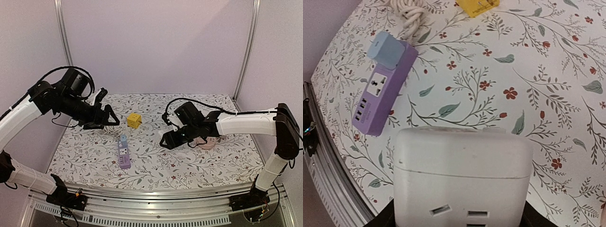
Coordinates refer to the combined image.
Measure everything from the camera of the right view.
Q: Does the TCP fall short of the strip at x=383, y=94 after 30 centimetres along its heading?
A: no
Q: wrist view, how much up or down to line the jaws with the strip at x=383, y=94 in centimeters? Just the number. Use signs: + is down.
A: -1.8
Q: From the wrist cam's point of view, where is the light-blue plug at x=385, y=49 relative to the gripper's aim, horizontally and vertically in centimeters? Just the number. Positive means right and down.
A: (-9.3, -8.3)
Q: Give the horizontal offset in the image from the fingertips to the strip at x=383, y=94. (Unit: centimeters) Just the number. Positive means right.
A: -10.6
